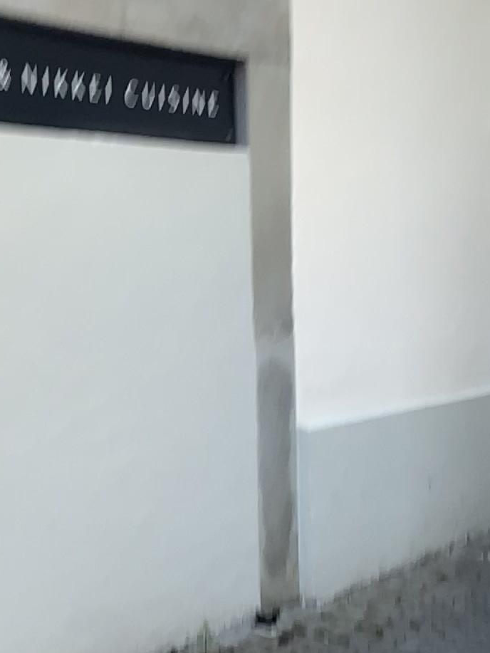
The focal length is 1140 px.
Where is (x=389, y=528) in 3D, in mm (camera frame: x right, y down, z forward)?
(575, 806, 4539)

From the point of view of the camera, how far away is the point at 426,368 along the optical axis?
4859mm

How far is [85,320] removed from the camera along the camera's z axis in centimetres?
330

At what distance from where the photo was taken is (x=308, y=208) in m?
4.09

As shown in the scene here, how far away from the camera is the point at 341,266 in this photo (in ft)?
14.1

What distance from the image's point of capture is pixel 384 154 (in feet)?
14.9

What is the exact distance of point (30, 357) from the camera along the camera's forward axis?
314 cm

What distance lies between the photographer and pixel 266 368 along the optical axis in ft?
12.9

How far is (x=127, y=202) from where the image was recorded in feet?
11.3

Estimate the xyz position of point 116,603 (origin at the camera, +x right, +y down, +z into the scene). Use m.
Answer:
(-0.39, 0.84, 3.41)

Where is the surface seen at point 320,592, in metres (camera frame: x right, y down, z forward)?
(0.28, 0.98, 4.15)

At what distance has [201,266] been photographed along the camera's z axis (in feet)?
12.2
